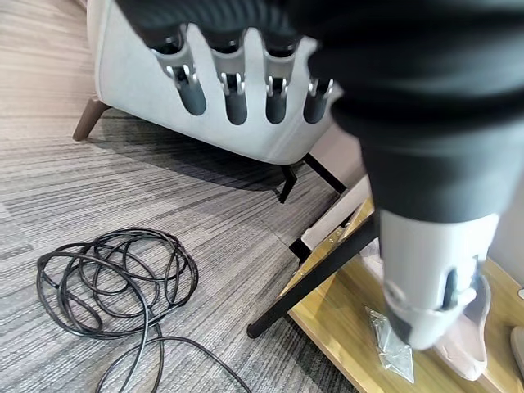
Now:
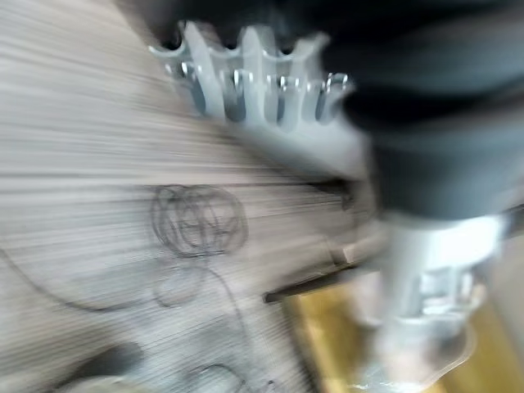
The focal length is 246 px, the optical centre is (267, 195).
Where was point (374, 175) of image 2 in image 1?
moved
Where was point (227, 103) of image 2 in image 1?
moved
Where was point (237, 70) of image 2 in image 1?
moved
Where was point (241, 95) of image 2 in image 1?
moved
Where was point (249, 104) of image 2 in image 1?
moved
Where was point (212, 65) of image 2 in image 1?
moved
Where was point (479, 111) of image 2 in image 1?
on the gripper
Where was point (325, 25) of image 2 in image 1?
on the gripper
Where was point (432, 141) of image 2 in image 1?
on the gripper
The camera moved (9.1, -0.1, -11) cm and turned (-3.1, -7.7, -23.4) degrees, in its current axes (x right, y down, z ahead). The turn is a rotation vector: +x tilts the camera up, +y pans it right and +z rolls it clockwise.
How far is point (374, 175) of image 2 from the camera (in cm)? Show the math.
Match in image 1: it moved, so can't triangulate
Depth ~ 10.8 cm
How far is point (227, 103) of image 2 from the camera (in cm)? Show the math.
Match in image 1: it moved, so can't triangulate
Depth ~ 7.8 cm
